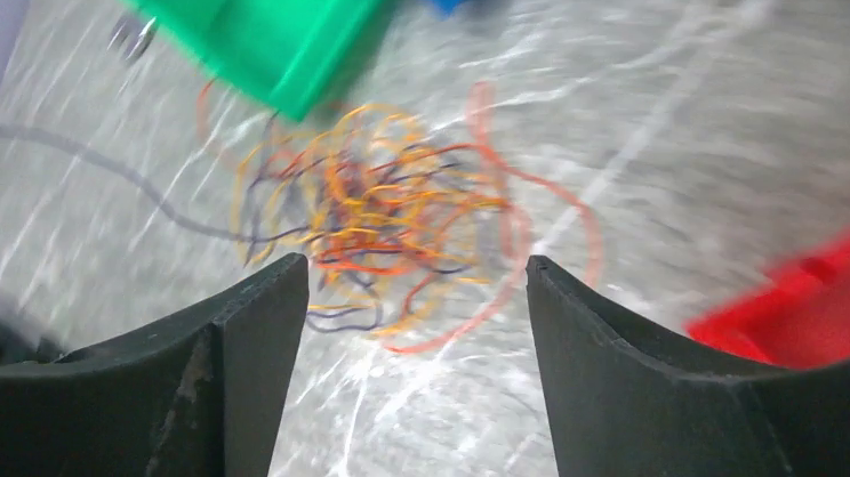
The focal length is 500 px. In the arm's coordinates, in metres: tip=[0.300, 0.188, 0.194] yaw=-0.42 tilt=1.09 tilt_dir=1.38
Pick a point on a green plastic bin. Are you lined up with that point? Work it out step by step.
Green plastic bin: pixel (274, 7)
Going straight down, the gripper lands at: (541, 276)
Error right in the image ≈ -0.218 m
Error up in the image ≈ 0.233 m
Image right, in the arm's axes = (cos(yaw), sin(yaw)) = (cos(-0.42), sin(-0.42)) = (0.913, -0.408)
Image up, in the arm's axes = (-sin(yaw), cos(yaw)) = (0.408, 0.913)
Move = error right × image right + error up × image up = -0.218 × (0.913, -0.408) + 0.233 × (0.408, 0.913) = (-0.104, 0.302) m
New position = tip + move = (0.300, 0.188) + (-0.104, 0.302) = (0.196, 0.490) m
Distance to move = √((-0.104)² + 0.302²) = 0.319 m
Lined up (within 0.02 m)? 0.319 ≥ 0.02, so no
